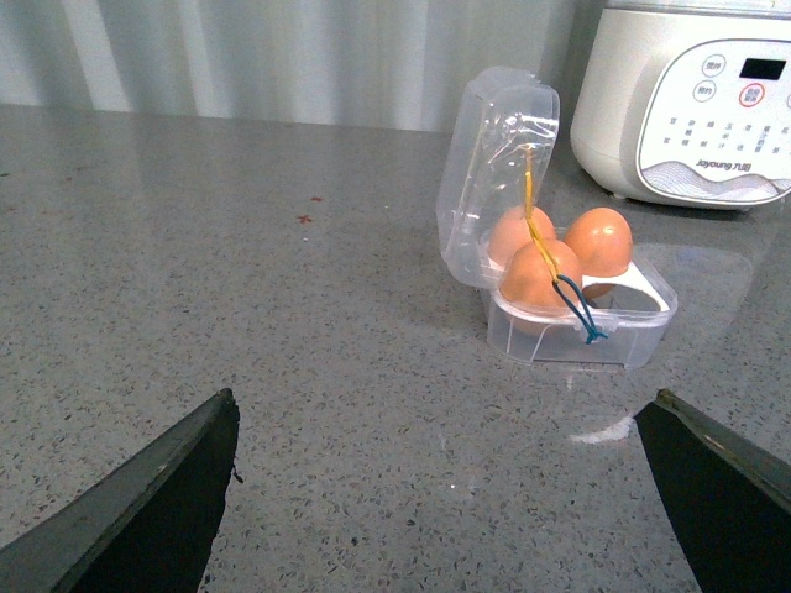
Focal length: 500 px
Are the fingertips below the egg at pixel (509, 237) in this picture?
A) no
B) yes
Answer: B) yes
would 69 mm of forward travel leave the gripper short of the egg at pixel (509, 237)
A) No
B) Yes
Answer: B) Yes
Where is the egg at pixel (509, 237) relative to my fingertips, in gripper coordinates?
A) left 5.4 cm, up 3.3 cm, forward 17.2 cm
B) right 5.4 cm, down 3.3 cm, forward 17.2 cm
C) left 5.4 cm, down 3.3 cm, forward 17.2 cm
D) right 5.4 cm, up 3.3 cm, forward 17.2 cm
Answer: B) right 5.4 cm, down 3.3 cm, forward 17.2 cm
